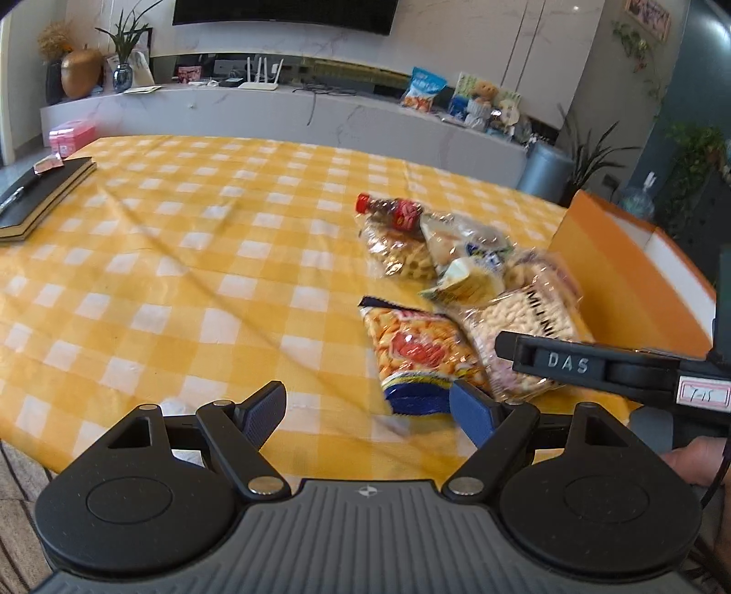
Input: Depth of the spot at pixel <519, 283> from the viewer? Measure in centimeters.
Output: 28.7 centimeters
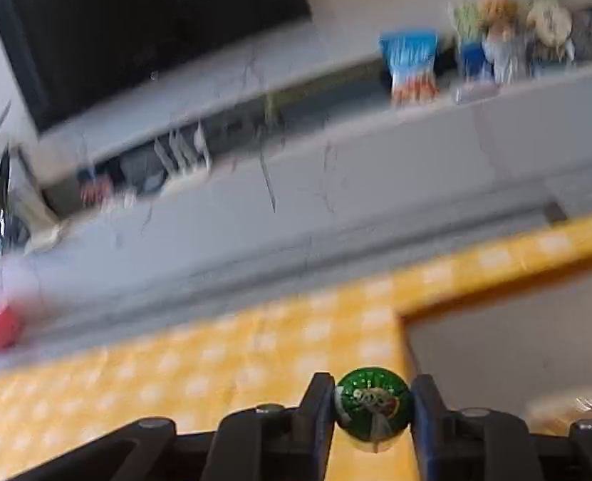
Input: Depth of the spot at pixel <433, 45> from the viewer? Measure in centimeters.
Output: 163.3 centimeters
